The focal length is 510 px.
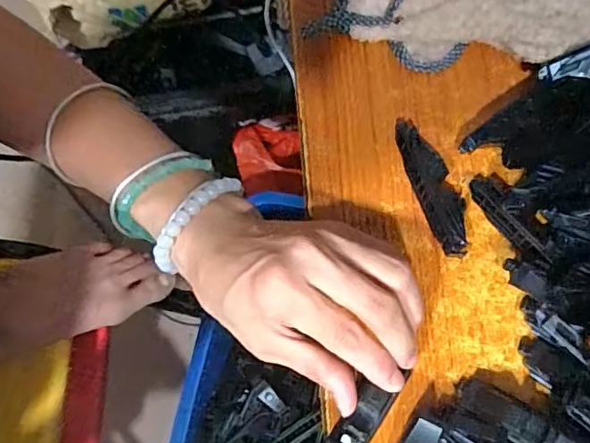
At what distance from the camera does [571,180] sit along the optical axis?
24.4cm

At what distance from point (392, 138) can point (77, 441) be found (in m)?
0.469

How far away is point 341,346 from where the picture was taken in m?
0.228

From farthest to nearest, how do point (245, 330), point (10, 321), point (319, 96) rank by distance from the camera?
1. point (10, 321)
2. point (319, 96)
3. point (245, 330)

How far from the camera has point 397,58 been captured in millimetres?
316

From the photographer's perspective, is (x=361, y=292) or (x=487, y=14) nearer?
(x=361, y=292)

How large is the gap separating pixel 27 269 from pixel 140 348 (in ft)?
1.306

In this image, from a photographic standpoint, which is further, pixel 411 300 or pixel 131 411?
pixel 131 411

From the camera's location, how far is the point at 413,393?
256mm

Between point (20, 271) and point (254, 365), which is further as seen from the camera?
point (254, 365)

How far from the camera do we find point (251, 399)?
23.33 inches

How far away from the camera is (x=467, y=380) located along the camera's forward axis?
0.253m

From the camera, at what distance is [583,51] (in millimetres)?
266

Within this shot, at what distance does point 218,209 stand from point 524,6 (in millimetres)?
207

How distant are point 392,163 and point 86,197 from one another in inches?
32.19

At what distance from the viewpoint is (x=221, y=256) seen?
0.258 meters

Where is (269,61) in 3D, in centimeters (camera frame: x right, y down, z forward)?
(-2.5, -19.7, 66.7)

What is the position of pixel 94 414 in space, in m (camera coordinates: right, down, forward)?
(-0.203, 0.203, 0.581)

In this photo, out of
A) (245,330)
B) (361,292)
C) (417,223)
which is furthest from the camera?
(417,223)

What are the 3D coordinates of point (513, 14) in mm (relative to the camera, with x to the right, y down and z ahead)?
(126, -119, 283)

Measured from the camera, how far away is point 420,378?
25.9 centimetres

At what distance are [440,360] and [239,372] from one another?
1.256 feet

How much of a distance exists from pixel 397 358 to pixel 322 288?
5.2cm
